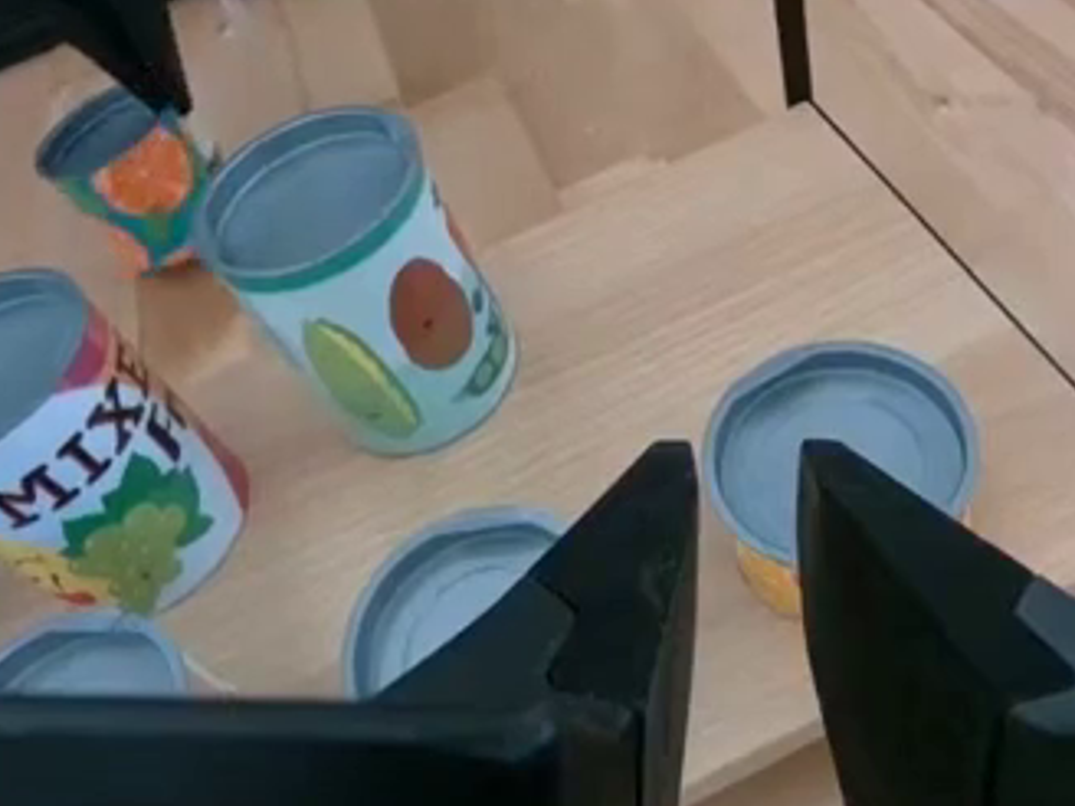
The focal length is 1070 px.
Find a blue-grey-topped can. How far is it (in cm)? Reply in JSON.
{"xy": [329, 240], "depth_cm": 27.5}
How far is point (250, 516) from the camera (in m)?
0.319
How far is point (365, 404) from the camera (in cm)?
30.2
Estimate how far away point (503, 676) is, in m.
0.061
